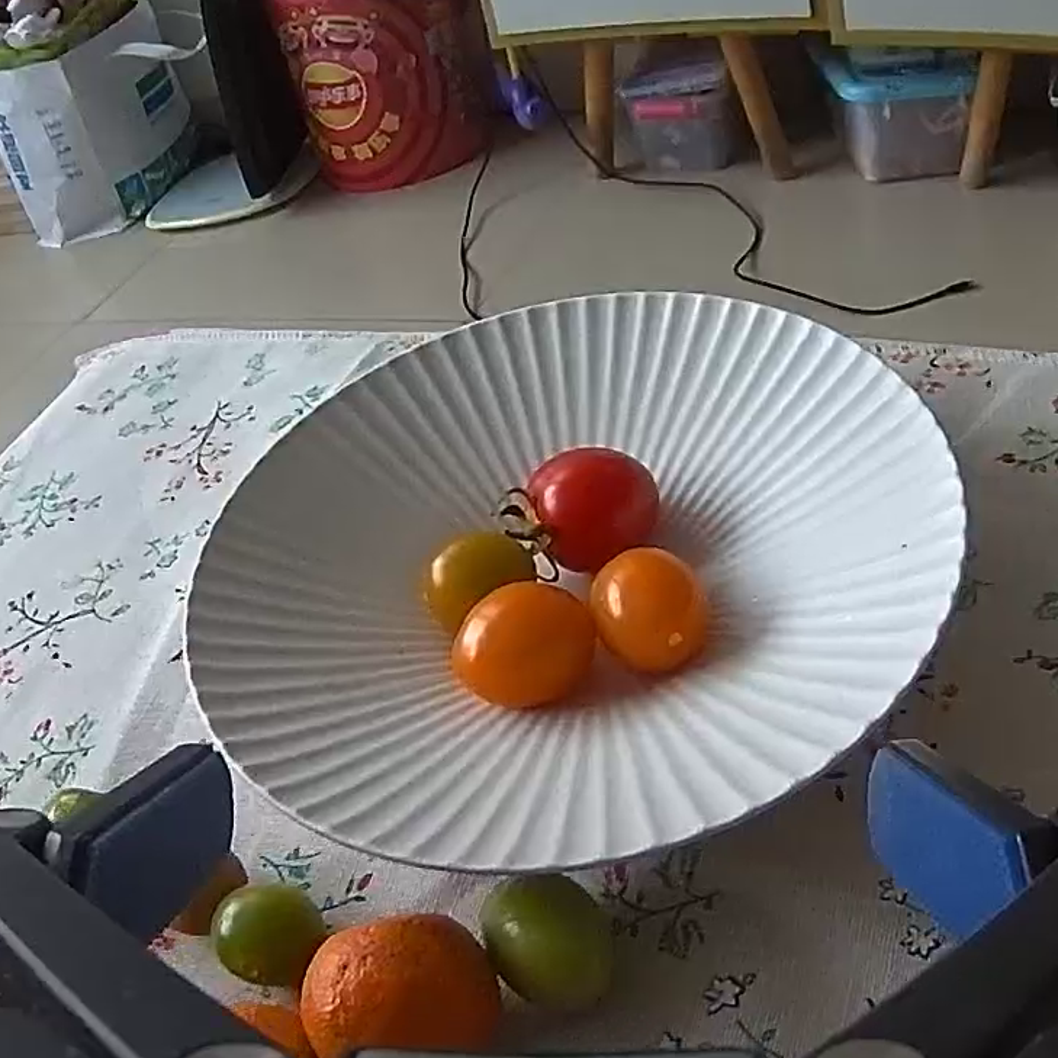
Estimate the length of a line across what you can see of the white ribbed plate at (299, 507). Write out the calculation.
Actual size: about 19.9 cm
Opposite edges: (204, 713), (954, 453)
Apparent size = sqrt((954 - 204)^2 + (713 - 453)^2) = 794 px
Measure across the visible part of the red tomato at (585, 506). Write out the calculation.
Actual size: about 3.4 cm
Opposite edges: (540, 531), (649, 472)
Apparent size = sqrt((649 - 540)^2 + (531 - 472)^2) = 124 px
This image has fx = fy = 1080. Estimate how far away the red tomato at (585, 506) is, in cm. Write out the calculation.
Depth = focal length * actual size / apparent size = 1080 * 3.4 / 124 = 29.6 cm
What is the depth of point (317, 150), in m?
1.39
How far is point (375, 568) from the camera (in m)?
0.31
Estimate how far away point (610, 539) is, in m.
0.29
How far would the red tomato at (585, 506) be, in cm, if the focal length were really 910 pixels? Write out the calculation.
Depth = focal length * actual size / apparent size = 910 * 3.4 / 124 = 25.0 cm
